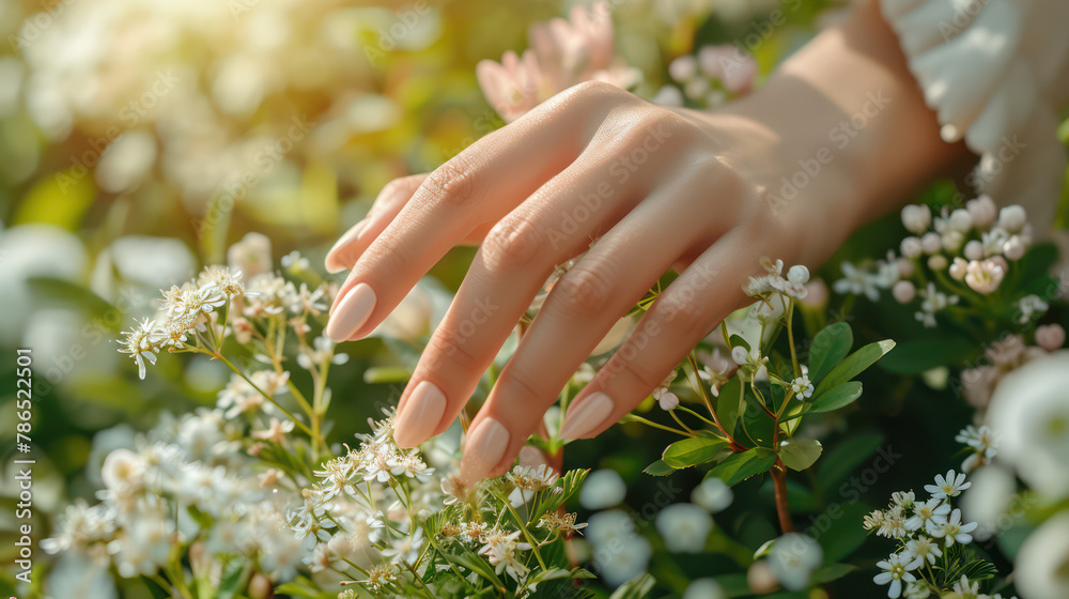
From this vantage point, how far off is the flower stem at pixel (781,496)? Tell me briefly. Looks like 174 mm.
